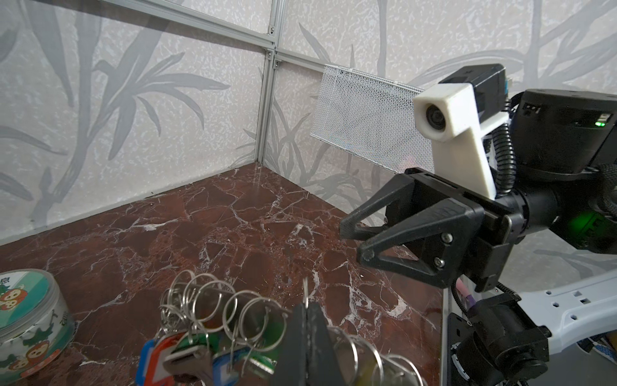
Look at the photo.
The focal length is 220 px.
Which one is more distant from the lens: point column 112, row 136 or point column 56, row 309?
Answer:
Point column 112, row 136
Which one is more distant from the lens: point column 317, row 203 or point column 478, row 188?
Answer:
Point column 317, row 203
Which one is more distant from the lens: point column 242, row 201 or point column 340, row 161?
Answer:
Point column 340, row 161
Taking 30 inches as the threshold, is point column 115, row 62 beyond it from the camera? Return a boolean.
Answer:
False
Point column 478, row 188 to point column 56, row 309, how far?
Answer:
18.4 inches
